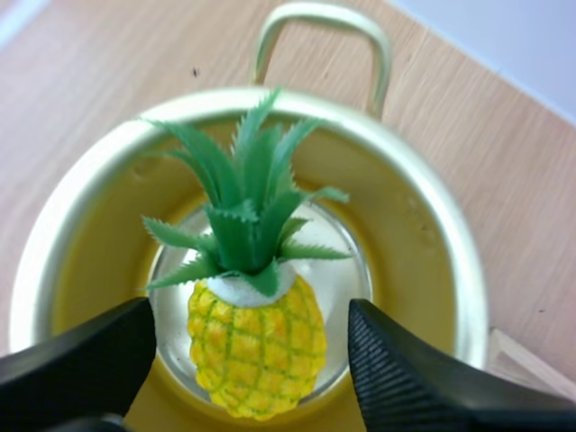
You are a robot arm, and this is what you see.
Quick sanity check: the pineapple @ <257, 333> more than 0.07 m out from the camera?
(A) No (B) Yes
B
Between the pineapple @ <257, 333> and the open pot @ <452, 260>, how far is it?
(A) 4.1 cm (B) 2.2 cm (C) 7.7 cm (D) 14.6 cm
C
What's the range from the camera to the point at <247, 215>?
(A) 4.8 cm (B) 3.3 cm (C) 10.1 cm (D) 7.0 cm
C
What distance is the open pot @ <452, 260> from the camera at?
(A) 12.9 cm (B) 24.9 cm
A
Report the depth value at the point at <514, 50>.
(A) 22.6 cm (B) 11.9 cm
A
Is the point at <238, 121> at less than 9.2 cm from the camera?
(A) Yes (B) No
B
